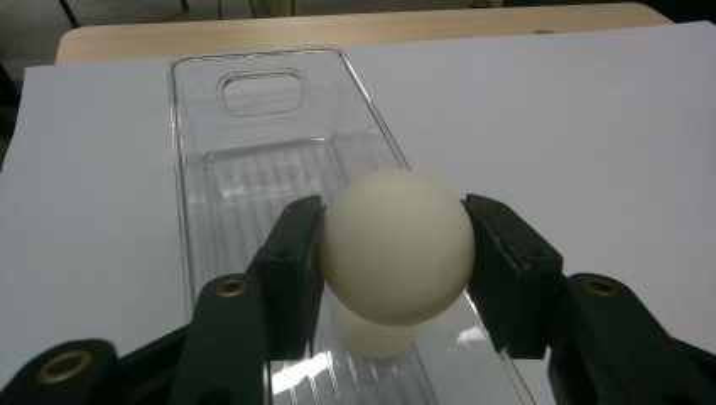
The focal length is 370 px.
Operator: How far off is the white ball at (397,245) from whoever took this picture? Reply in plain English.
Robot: 71 mm, roughly.
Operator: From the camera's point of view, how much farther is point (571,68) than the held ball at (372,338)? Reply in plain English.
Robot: Just about 200 mm.
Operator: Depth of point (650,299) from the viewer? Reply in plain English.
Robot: It's roughly 232 mm from the lens.
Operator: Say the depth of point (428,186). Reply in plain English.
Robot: Somewhere near 78 mm.
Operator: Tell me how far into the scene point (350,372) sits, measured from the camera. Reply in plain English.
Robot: The depth is 186 mm.
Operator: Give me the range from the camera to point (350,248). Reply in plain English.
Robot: Roughly 77 mm from the viewpoint.
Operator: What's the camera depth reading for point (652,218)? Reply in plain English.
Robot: About 275 mm from the camera.
